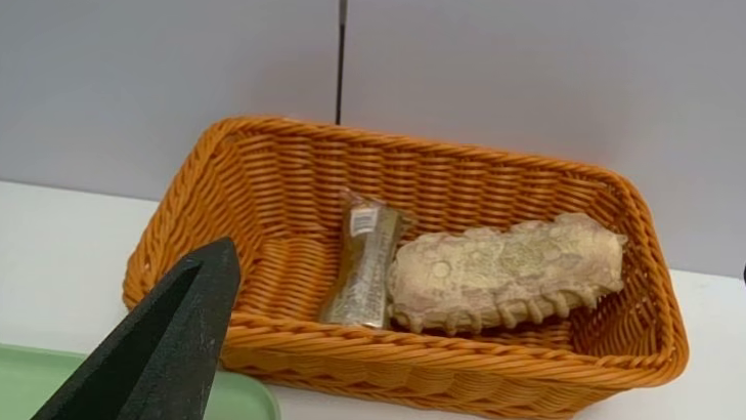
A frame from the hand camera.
### Suppose someone pokes the orange basket seen at (633,365) so it slides left in the picture; does it go away from the centre or toward the centre of the frame?
[a] toward the centre
[b] away from the centre
a

### In a horizontally flipped, selfie-style version of this photo, is the orange basket seen at (633,365) on the left or right?
[a] right
[b] left
b

